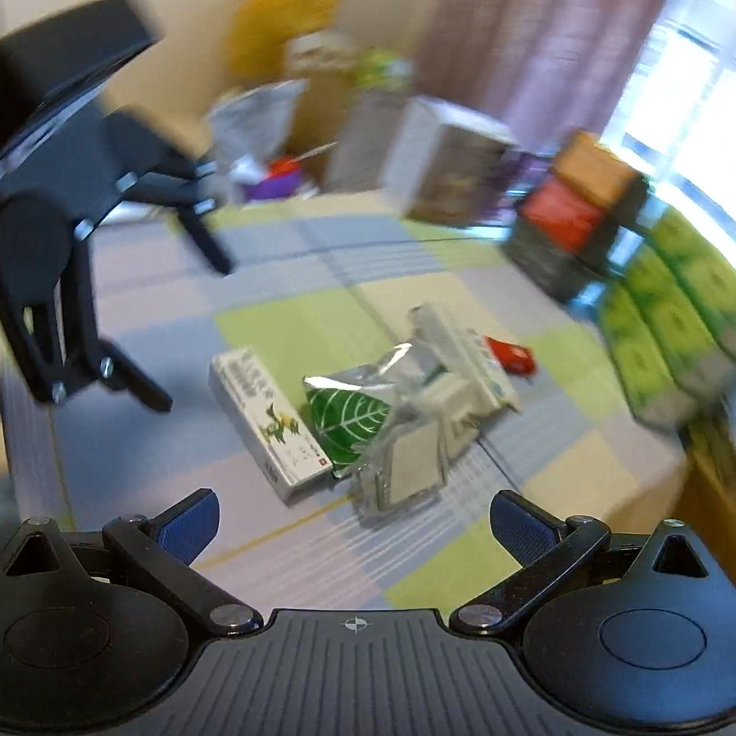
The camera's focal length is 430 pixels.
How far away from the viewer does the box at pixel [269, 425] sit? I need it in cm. Around 29.8cm.
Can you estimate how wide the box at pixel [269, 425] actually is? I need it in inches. Around 1.7in.
